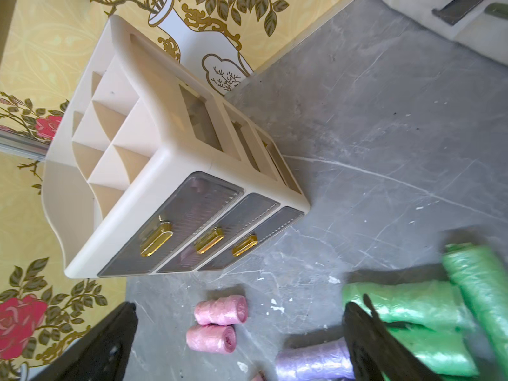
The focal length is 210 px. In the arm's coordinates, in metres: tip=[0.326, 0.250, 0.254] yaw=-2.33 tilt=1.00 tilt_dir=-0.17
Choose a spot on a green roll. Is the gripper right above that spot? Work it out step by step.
Green roll: pixel (426, 303)
Spot straight below the gripper: (357, 284)
Offset right in the picture ≈ 0.061 m
Offset up in the picture ≈ -0.014 m
Picture right, in the arm's axes = (cos(yaw), sin(yaw)) = (cos(-2.33), sin(-2.33)) = (-0.688, -0.725)
Picture up, in the arm's axes = (-sin(yaw), cos(yaw)) = (0.725, -0.688)
Move = offset right * picture right + offset up * picture up = 0.061 * (-0.688, -0.725) + (-0.014) * (0.725, -0.688) = (-0.052, -0.035) m
Goal = tip + move = (0.326, 0.250) + (-0.052, -0.035) = (0.274, 0.215) m
Length of the move = sqrt((-0.052)^2 + (-0.035)^2) = 0.063 m
Lined up (within 0.02 m)? 0.063 >= 0.02, so no
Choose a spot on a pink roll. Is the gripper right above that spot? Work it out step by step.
Pink roll: pixel (212, 339)
Spot straight below the gripper: (357, 284)
Offset right in the picture ≈ -0.228 m
Offset up in the picture ≈ -0.091 m
Picture right, in the arm's axes = (cos(yaw), sin(yaw)) = (cos(-2.33), sin(-2.33)) = (-0.688, -0.725)
Picture up, in the arm's axes = (-sin(yaw), cos(yaw)) = (0.725, -0.688)
Move = offset right * picture right + offset up * picture up = -0.228 * (-0.688, -0.725) + (-0.091) * (0.725, -0.688) = (0.091, 0.228) m
Goal = tip + move = (0.326, 0.250) + (0.091, 0.228) = (0.417, 0.478) m
Length of the move = sqrt(0.091^2 + 0.228^2) = 0.245 m
Lined up (within 0.02 m)? 0.245 >= 0.02, so no
